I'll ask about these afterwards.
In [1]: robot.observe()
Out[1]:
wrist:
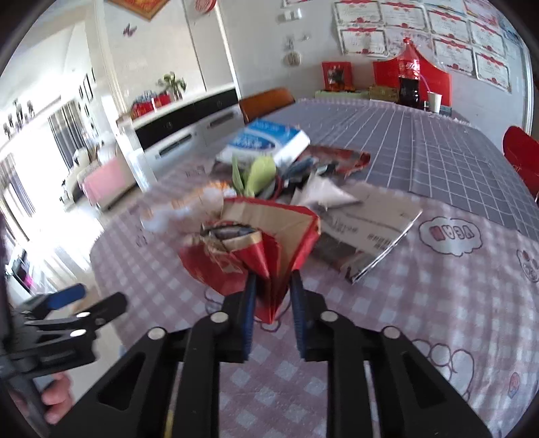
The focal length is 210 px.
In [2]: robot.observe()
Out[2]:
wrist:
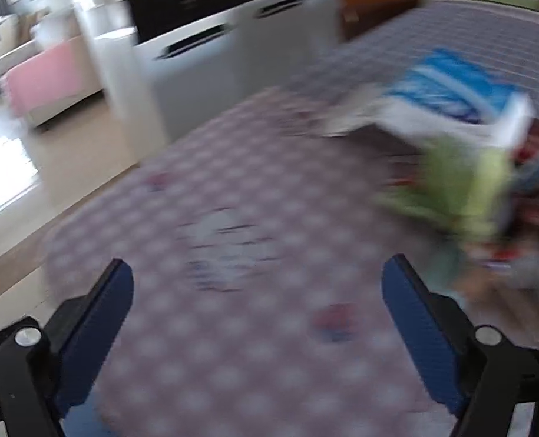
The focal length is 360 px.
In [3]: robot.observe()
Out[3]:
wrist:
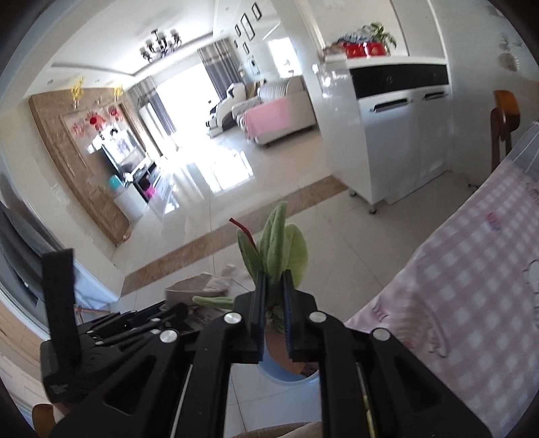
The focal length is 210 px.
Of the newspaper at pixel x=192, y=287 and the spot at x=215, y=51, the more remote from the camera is the spot at x=215, y=51.
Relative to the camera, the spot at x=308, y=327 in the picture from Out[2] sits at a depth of 0.20m.
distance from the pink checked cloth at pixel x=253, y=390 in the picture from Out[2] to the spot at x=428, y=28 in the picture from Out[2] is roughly 0.65m
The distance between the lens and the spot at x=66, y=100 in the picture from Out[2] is 2.34m.
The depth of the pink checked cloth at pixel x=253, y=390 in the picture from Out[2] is 0.18m.
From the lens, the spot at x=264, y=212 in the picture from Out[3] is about 1.55m away.
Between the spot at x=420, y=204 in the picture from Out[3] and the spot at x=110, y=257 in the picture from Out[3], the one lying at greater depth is the spot at x=110, y=257 in the picture from Out[3].
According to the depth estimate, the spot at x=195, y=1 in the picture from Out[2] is 0.99m from the camera.
